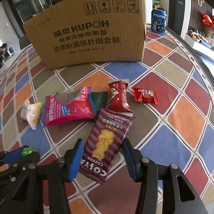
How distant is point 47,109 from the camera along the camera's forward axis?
130 millimetres

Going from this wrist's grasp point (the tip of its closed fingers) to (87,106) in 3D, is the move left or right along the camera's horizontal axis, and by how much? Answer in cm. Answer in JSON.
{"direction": "left", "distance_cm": 2.2}

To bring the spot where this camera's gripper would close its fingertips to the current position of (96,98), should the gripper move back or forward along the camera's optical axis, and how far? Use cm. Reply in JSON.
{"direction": "forward", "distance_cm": 2.2}

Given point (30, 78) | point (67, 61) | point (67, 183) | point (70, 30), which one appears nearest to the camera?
point (67, 183)

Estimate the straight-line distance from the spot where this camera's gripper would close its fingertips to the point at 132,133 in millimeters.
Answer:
39

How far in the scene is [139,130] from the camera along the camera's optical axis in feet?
0.42

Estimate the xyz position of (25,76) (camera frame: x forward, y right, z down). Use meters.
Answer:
(0.244, -0.265, -0.105)

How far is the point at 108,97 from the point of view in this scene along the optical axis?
157 millimetres

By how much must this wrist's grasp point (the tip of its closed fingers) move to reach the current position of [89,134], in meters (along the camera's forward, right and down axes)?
(0.006, -0.020, -0.007)

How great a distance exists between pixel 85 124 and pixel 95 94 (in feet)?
0.16

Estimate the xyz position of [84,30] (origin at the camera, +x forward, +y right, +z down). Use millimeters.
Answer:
(133, -36, -131)

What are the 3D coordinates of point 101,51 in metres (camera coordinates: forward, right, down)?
(0.174, -0.009, -0.107)

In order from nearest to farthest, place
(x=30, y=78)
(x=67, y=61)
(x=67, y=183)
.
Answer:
(x=67, y=183) < (x=67, y=61) < (x=30, y=78)

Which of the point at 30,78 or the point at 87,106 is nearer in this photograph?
the point at 87,106

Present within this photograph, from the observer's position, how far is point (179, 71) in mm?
173

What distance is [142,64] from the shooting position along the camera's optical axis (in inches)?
7.49

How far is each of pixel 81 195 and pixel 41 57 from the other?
272 mm

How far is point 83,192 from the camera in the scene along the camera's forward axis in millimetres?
91

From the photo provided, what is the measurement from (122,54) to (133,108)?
109 millimetres

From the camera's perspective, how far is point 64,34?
13.8 cm

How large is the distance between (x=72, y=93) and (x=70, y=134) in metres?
0.06

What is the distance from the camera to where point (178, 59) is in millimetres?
194

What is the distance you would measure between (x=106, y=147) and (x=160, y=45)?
30.3 centimetres

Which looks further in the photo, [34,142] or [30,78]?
[30,78]

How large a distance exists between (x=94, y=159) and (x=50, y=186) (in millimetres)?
67

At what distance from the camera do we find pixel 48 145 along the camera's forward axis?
0.13 metres

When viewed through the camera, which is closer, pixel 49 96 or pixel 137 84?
pixel 49 96
